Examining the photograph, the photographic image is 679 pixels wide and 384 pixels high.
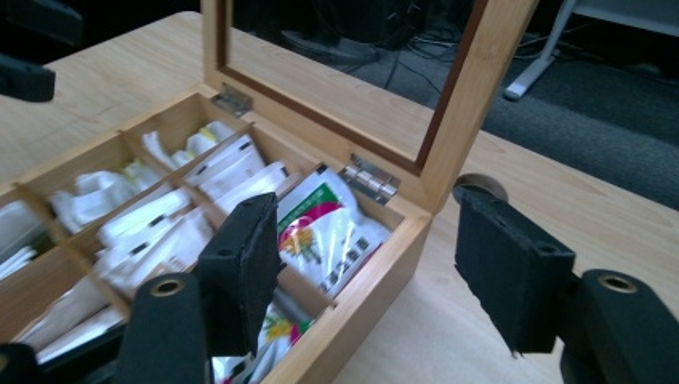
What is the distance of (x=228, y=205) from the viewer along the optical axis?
0.801 feet

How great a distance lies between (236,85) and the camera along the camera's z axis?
0.910 feet

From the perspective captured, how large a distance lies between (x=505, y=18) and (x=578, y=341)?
0.451 feet

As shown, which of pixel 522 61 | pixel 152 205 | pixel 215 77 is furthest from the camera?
pixel 522 61

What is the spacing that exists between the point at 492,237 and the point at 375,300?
12.6cm

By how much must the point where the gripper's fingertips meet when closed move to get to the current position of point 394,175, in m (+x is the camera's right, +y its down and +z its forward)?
(0.026, -0.017, 0.103)

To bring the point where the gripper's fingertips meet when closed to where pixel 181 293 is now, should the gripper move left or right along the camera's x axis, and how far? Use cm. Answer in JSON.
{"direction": "left", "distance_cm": 3.7}

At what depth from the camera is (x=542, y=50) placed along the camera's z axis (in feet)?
5.638

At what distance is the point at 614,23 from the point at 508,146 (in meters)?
1.784

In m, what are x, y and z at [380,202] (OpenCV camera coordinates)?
(0.025, 0.007, 0.214)

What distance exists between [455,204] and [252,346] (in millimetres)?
263

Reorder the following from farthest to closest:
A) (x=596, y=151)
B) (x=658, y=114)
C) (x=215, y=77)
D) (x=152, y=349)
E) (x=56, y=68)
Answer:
(x=658, y=114) > (x=596, y=151) > (x=56, y=68) > (x=215, y=77) > (x=152, y=349)

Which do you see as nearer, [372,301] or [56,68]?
[372,301]

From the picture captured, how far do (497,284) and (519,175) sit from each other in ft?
0.932

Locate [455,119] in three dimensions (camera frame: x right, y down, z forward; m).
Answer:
(0.061, -0.038, 0.181)

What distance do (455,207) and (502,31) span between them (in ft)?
0.572

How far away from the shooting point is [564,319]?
68mm

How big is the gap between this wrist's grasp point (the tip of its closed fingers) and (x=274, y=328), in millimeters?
102

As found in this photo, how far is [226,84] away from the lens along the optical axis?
0.284 m

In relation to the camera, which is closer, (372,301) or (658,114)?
(372,301)

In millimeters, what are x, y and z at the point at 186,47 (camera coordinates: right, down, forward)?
(-217, -206, 493)

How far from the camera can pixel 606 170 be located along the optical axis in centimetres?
123.0

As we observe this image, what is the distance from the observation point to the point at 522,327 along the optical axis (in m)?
0.072

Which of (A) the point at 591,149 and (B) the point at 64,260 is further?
(A) the point at 591,149

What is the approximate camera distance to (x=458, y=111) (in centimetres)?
17.9

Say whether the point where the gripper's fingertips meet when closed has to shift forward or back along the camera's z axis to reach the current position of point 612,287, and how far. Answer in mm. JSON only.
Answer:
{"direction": "back", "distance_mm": 50}

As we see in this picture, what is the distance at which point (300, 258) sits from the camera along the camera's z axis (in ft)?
0.682
